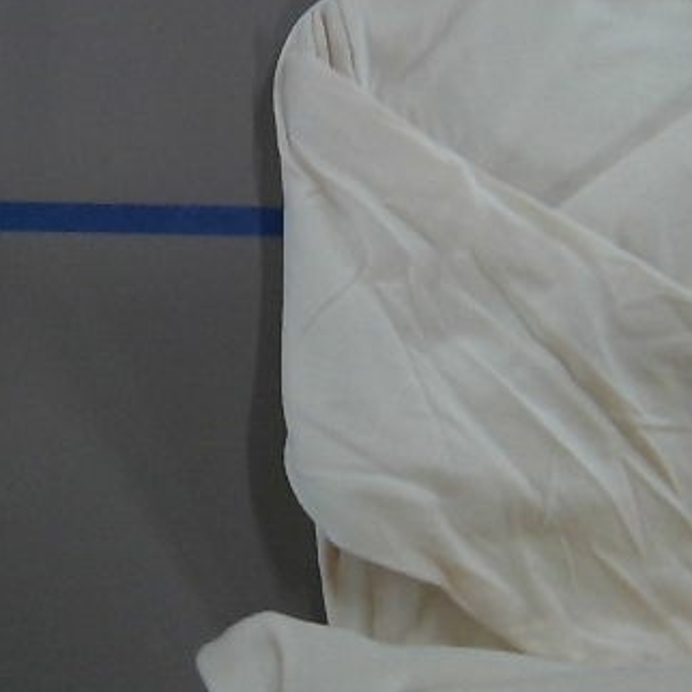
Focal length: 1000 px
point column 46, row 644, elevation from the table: 0 mm
